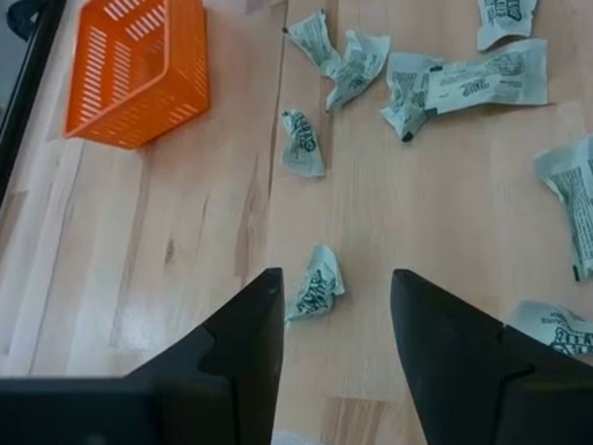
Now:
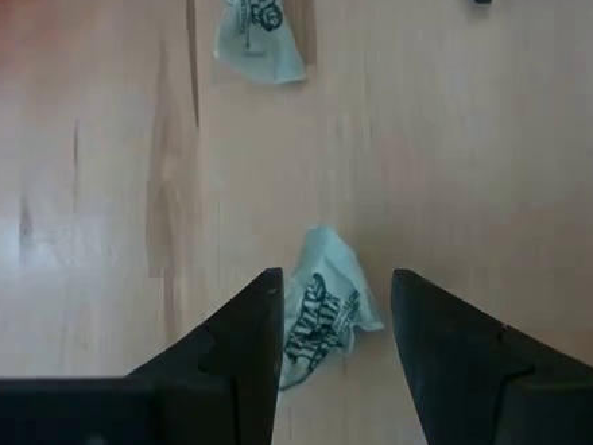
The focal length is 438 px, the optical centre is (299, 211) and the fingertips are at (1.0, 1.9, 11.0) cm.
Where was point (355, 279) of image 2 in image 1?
[334, 271]
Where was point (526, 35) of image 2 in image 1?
[426, 158]
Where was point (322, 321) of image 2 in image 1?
[318, 294]
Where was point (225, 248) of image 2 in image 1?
[275, 260]
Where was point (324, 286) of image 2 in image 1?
[321, 275]
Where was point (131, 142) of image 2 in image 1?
[233, 206]
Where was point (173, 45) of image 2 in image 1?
[262, 157]
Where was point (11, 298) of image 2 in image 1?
[156, 289]
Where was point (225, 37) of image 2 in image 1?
[286, 153]
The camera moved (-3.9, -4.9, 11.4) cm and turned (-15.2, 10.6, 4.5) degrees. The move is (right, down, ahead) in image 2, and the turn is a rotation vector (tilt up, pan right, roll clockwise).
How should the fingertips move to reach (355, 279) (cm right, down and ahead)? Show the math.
In image 1: (334, 271)
Lens distortion: small
With the camera's turn undone = (334, 271) rotated by (15.2, -10.6, -4.5) degrees = (252, 154)
Shift in y = 154 - 279 = -125 px
Pixels from centre = 154 - 211 = -57 px
Depth = (focal length * move down - pixels from centre * move ahead) / shift = (438 * (-4.9) - (-57) * 11.4) / (-125) = (-2146.2 - (-649.8)) / (-125) = -1496.4 / (-125) = 12.0 cm
Right of the camera = (x - centre x) * depth / focal length = (355 - 299) * 12.0 / 438 = 1.5 cm
Down from the camera = (y - centre y) * depth / focal length = (279 - 211) * 12.0 / 438 = 1.9 cm
From the fingertips = (right, down, depth) - fingertips = (1.5, 1.9, 12.0) - (1.0, 1.9, 11.0) = (0.5, 0.0, 1.0) cm
Between the fingers? maybe
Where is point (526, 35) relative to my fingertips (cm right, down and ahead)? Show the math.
In image 1: (426, 158)
Lens distortion: small
With the camera's turn undone = (426, 158) rotated by (15.2, -10.6, -4.5) degrees = (338, 30)
Shift in x = 338 - 526 = -188 px
Pixels from centre = 338 - 299 = 39 px
Depth = (focal length * move right - pixels from centre * move ahead) / shift = (438 * (-3.9) - 39 * 11.4) / (-188) = (-1708.2 - 444.6) / (-188) = -2152.8 / (-188) = 11.5 cm
Right of the camera = (x - centre x) * depth / focal length = (526 - 299) * 11.5 / 438 = 6.0 cm
Down from the camera = (y - centre y) * depth / focal length = (35 - 211) * 11.5 / 438 = -4.6 cm
From the fingertips = (right, down, depth) - fingertips = (6.0, -4.6, 11.5) - (1.0, 1.9, 11.0) = (5.0, -6.5, 0.5) cm
Between the fingers? no
